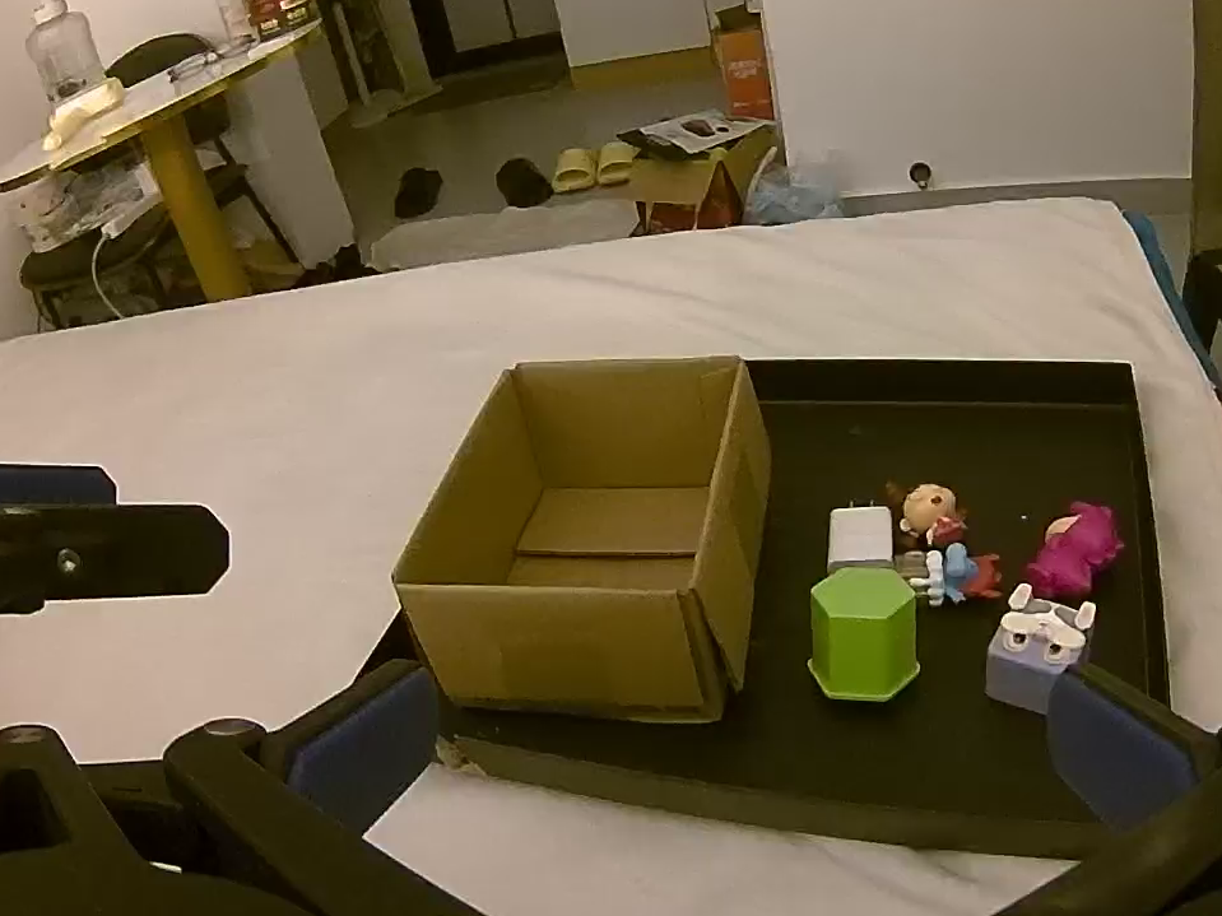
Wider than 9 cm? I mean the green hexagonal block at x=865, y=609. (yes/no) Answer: No.
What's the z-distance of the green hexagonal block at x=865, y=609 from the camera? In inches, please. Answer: 17.3 in.
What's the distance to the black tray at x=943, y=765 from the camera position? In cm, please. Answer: 42.5 cm.
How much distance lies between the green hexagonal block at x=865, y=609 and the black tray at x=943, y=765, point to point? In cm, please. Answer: 8.5 cm.
